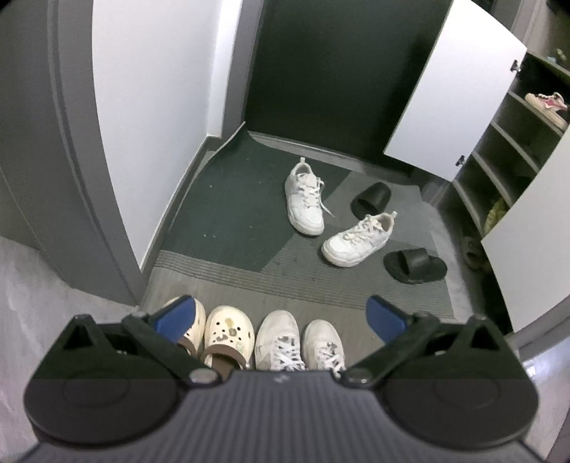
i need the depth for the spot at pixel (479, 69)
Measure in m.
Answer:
0.635 meters from the camera.
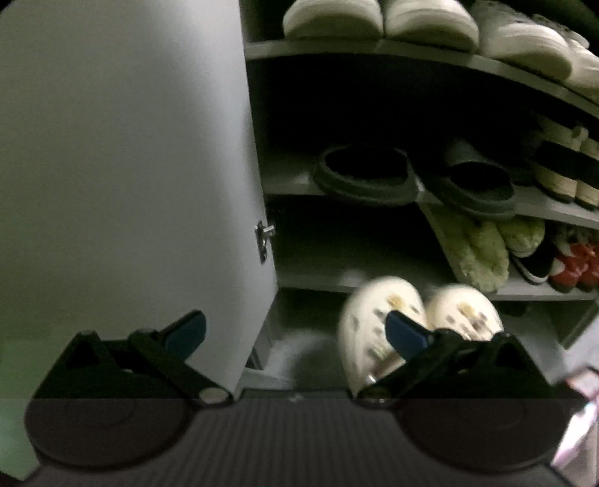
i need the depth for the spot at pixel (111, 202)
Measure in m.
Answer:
0.148 meters from the camera.
